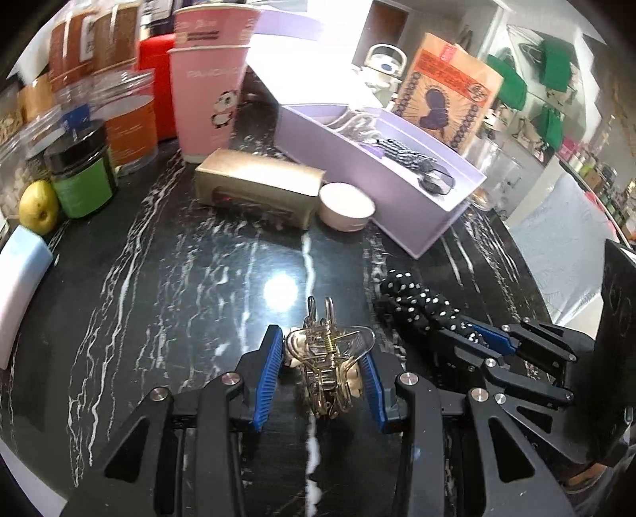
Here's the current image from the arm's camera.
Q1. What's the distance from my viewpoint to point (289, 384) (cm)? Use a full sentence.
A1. From where the picture was taken, point (289, 384) is about 12.8 cm away.

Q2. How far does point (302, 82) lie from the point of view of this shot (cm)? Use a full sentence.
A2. In camera coordinates, point (302, 82) has a depth of 27.0 cm.

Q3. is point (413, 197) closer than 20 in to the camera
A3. yep

